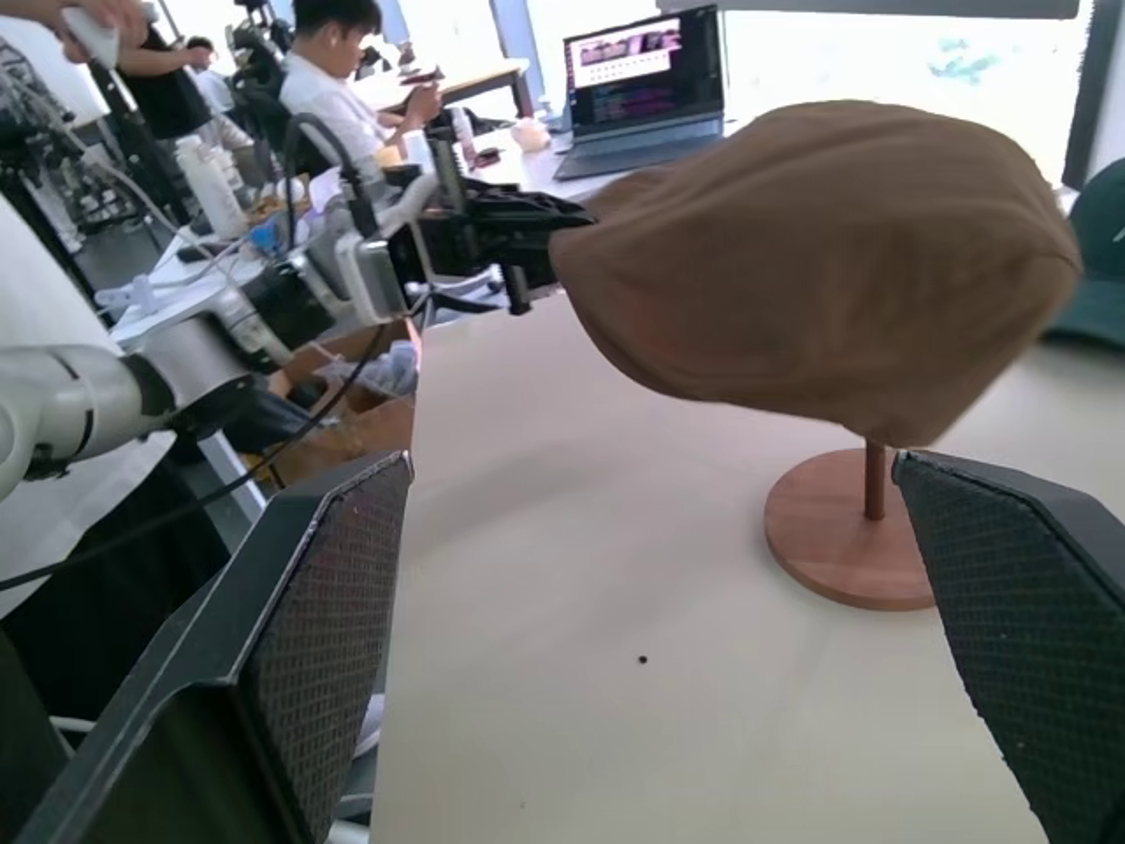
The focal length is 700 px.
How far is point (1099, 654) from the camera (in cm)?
6.4
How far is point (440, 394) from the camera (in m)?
0.730
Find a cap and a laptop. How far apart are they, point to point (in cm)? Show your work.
Cap: at (853, 262), depth ~ 26.8 cm
Laptop: at (645, 78), depth ~ 129.9 cm
Difference across the image ~ 58.8 cm
Depth difference = 129.9 - 26.8 = 103.1 cm
Distance = sqrt(difference across the image**2 + depth difference**2) = sqrt(58.8**2 + 103.1**2) = 118.7 cm
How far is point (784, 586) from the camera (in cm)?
42.2
